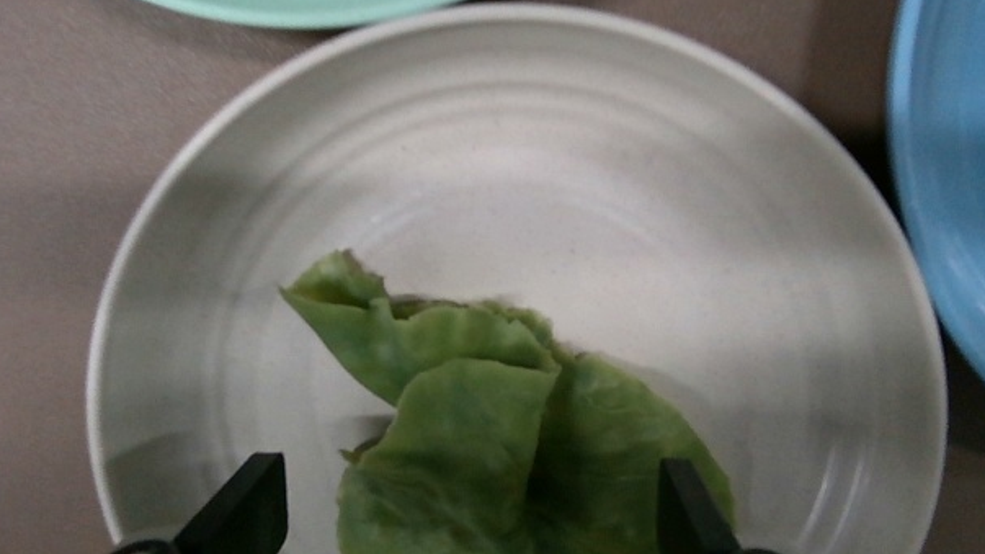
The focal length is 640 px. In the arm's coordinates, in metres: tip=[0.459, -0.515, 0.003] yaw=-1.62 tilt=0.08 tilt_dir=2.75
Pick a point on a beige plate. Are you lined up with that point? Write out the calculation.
Beige plate: pixel (639, 208)
Spot straight below the gripper: (473, 488)
Gap right in the picture ≈ 0.043 m
Gap up in the picture ≈ 0.072 m
Picture right, in the arm's axes = (cos(yaw), sin(yaw)) = (cos(-1.62), sin(-1.62)) = (-0.049, -0.999)
Picture up, in the arm's axes = (-sin(yaw), cos(yaw)) = (0.999, -0.049)
Move = gap right × picture right + gap up × picture up = 0.043 × (-0.049, -0.999) + 0.072 × (0.999, -0.049) = (0.070, -0.046) m
Goal = tip + move = (0.459, -0.515) + (0.070, -0.046) = (0.529, -0.561) m
Length of the move = √(0.070² + (-0.046)²) = 0.084 m
Lined up (within 0.02 m)? 0.084 ≥ 0.02, so no
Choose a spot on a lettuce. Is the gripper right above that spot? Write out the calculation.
Lettuce: pixel (508, 486)
Spot straight below the gripper: (473, 488)
Gap right in the picture ≈ 0.010 m
Gap up in the picture ≈ 0.007 m
Picture right, in the arm's axes = (cos(yaw), sin(yaw)) = (cos(-1.62), sin(-1.62)) = (-0.049, -0.999)
Picture up, in the arm's axes = (-sin(yaw), cos(yaw)) = (0.999, -0.049)
Move = gap right × picture right + gap up × picture up = 0.010 × (-0.049, -0.999) + 0.007 × (0.999, -0.049) = (0.007, -0.010) m
Goal = tip + move = (0.459, -0.515) + (0.007, -0.010) = (0.466, -0.525) m
Length of the move = √(0.007² + (-0.010)²) = 0.012 m
Lined up (within 0.02 m)? 0.012 < 0.02, so yes
